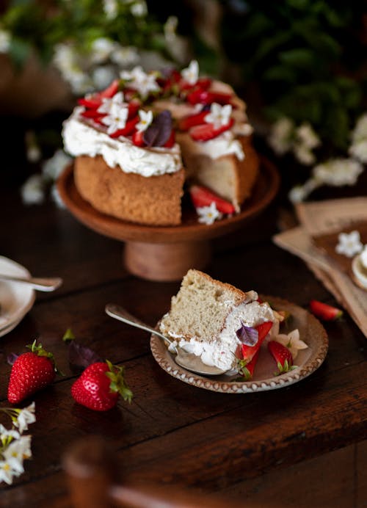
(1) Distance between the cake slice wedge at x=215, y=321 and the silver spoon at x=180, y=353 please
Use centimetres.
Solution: 4.9 cm
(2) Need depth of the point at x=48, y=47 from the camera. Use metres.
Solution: 1.364 m
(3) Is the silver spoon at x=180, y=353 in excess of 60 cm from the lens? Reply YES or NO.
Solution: YES
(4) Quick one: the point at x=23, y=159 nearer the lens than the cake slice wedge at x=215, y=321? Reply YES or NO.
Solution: NO
